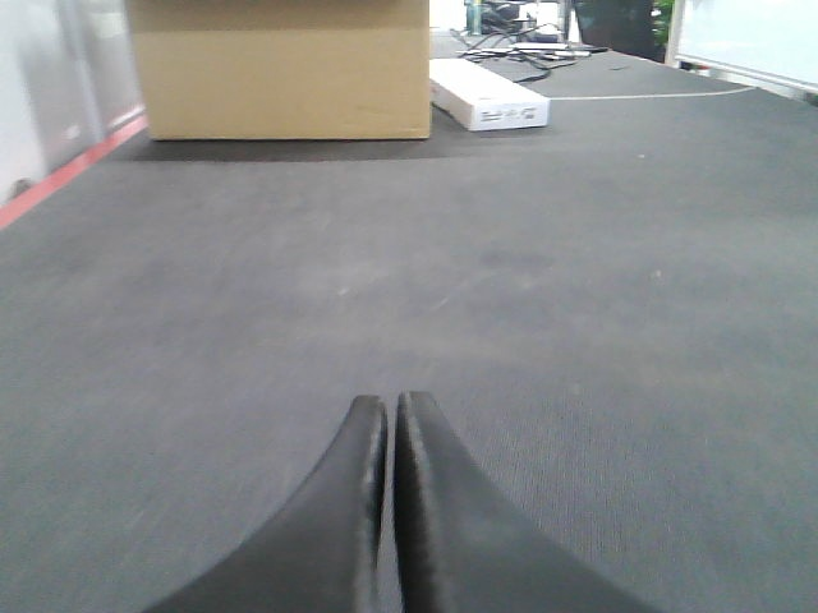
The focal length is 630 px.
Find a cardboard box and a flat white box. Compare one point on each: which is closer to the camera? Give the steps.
Cardboard box: pixel (281, 78), depth ≈ 98.3 cm
Flat white box: pixel (493, 98), depth ≈ 109.7 cm
Compare the depths: 98.3 < 109.7
Closer to the camera: cardboard box
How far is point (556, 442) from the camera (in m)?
0.362
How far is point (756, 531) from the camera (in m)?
0.304
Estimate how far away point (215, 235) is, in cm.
65.9
